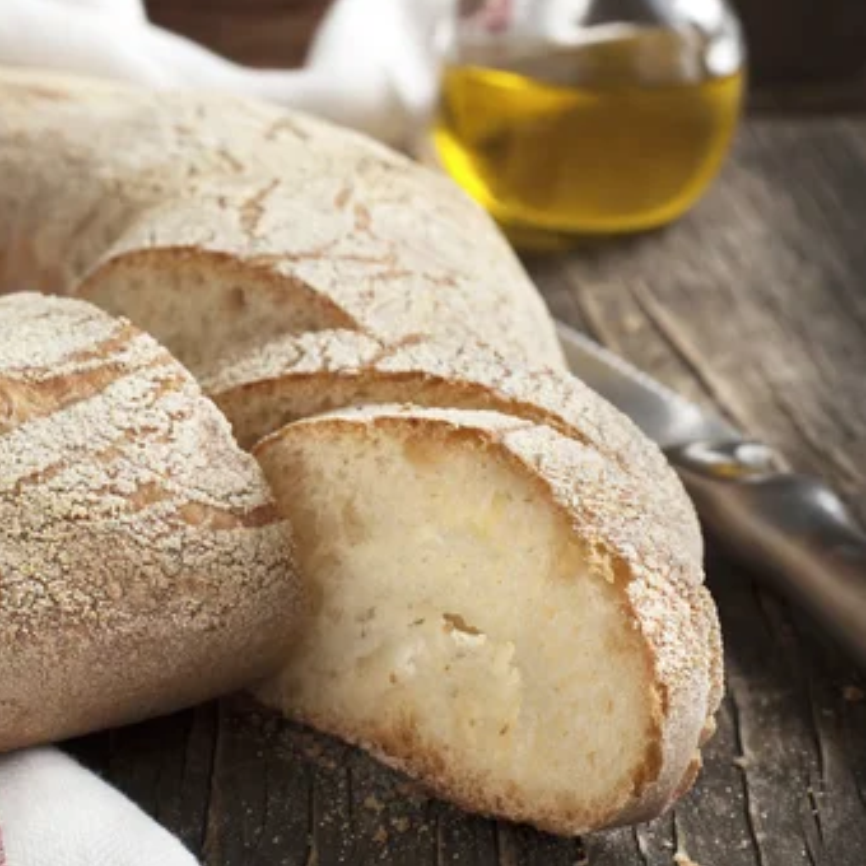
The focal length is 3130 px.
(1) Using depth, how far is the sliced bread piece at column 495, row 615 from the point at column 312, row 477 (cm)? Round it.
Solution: I get 5 centimeters.
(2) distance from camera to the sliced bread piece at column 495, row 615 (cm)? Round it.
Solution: That's 64 centimeters.
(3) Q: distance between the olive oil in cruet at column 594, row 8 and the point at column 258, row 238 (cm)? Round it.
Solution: Somewhere around 24 centimeters.
